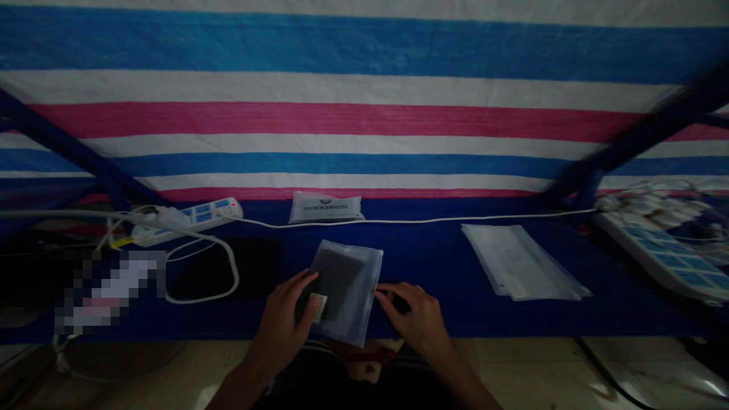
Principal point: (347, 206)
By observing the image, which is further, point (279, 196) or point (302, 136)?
point (279, 196)

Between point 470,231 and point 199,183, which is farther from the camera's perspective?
point 199,183

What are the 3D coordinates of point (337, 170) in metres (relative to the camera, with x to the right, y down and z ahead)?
(-0.027, -0.128, 0.488)

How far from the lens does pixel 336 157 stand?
0.454 meters

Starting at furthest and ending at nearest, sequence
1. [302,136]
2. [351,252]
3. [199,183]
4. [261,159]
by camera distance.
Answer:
[199,183] > [261,159] > [302,136] > [351,252]

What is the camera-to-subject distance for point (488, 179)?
50.0 cm

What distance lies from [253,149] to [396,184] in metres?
0.388

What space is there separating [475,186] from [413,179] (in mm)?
180

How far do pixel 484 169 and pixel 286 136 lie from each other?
509 mm

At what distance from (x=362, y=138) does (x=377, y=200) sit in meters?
0.242

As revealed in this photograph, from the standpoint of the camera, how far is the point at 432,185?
1.721 feet

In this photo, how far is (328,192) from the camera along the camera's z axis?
53.2 cm

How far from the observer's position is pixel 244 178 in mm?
494

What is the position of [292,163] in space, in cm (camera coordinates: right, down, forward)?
(-14.2, -14.7, 46.5)

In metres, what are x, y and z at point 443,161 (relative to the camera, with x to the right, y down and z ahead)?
(0.244, -0.153, 0.466)

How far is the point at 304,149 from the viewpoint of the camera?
0.433 metres

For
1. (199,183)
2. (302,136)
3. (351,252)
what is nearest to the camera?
(351,252)

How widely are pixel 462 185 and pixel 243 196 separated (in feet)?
2.100

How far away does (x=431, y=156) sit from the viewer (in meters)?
0.457

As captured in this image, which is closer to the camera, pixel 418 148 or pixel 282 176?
pixel 418 148

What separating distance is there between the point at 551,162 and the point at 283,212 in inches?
28.36

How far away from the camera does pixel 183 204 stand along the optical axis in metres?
0.557

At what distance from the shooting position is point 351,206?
1.554 ft
